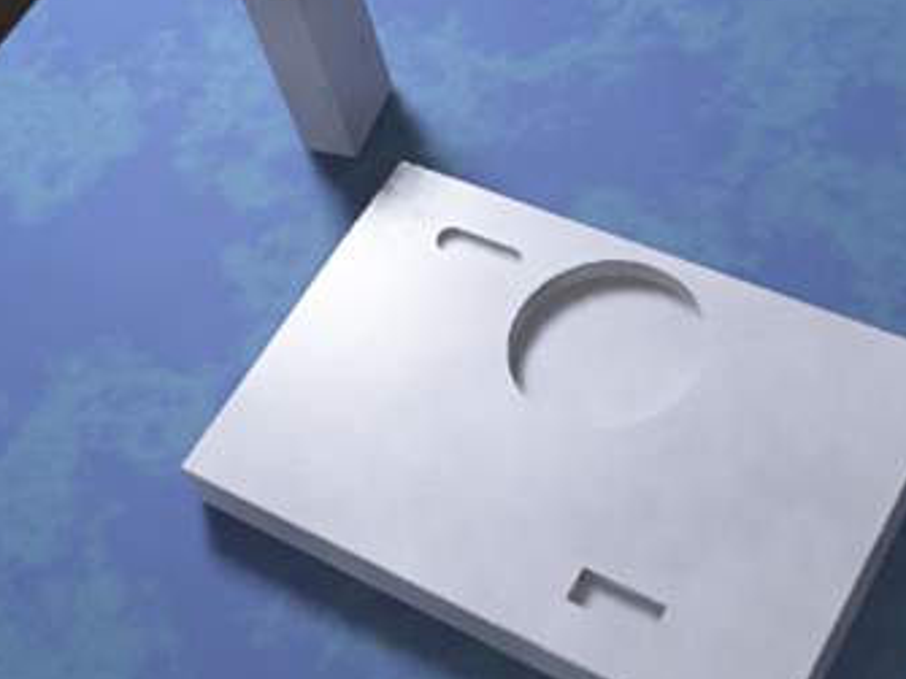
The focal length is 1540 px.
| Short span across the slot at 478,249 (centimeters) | 0.8 cm |
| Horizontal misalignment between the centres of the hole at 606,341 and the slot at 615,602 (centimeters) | 7.2 cm |
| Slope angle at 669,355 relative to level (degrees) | 0° |
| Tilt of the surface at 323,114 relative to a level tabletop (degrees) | 90° |
